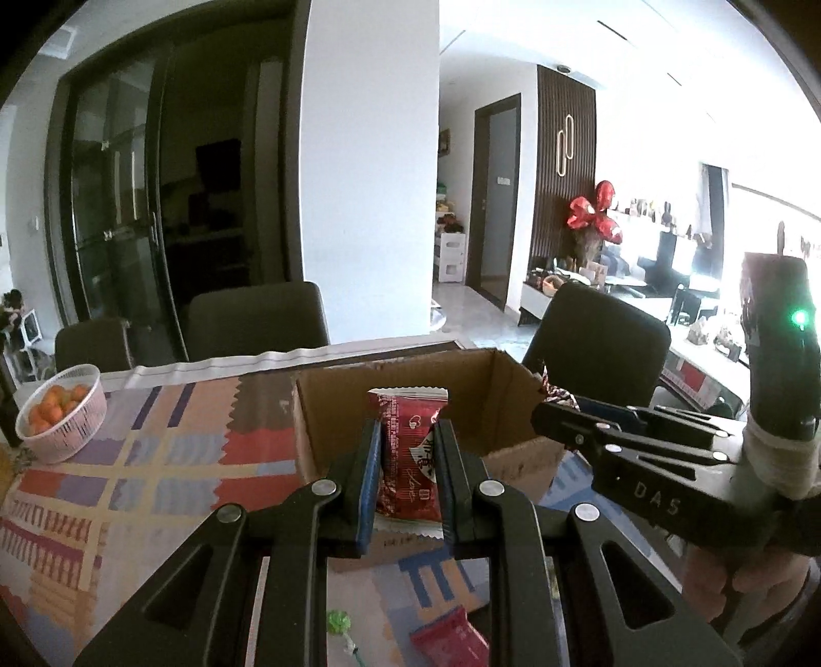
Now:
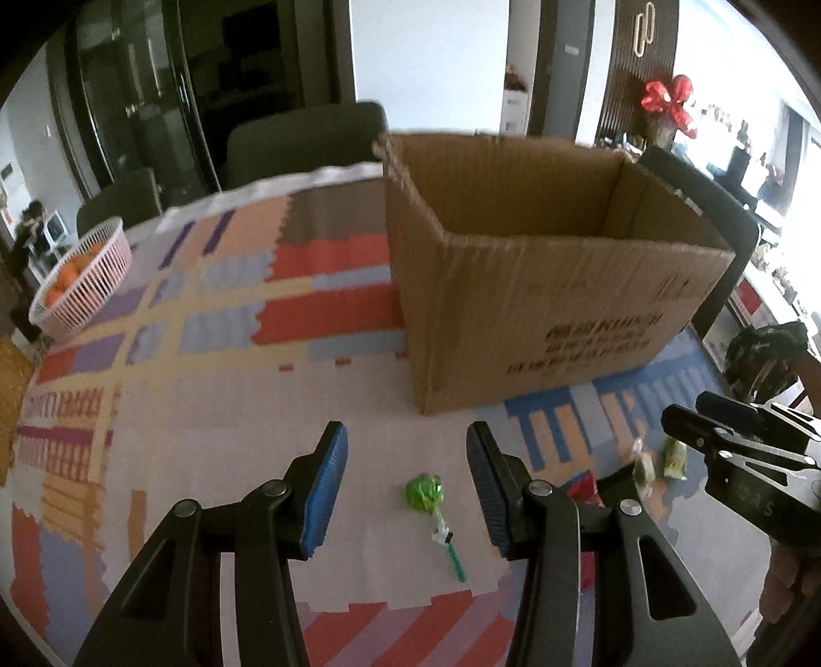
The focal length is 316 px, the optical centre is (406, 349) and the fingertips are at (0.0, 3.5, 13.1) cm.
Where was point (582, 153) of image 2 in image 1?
[459, 356]
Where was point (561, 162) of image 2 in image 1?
[440, 369]
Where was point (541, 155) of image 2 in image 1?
[420, 369]
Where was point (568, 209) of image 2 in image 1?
[449, 403]
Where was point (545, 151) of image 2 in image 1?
[425, 363]
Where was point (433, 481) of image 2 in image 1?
[340, 615]
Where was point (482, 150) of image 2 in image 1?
[366, 381]
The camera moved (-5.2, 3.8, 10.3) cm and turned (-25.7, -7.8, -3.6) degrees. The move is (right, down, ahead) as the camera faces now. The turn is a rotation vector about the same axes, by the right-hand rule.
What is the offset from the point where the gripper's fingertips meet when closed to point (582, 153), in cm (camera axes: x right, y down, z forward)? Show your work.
In image 1: (459, 356)
Lens distortion: too large to triangulate
Estimated depth ≈ 20.2 cm
Right of the camera ≈ 15.1 cm
Down from the camera ≈ -16.9 cm
From the fingertips = (right, down, depth) − fingertips = (15.1, -16.9, 20.2) − (0.0, 3.5, 13.1) = (15.1, -20.4, 7.1) cm
Would the fingertips close on that exact spot? no
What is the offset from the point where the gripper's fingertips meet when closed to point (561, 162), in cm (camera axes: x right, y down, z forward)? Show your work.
In image 1: (440, 369)
Lens distortion: too large to triangulate
Estimated depth ≈ 21.0 cm
Right of the camera ≈ 13.1 cm
Down from the camera ≈ -15.8 cm
From the fingertips = (right, down, depth) − fingertips = (13.1, -15.8, 21.0) − (0.0, 3.5, 13.1) = (13.1, -19.3, 7.9) cm
Would the fingertips close on that exact spot? no
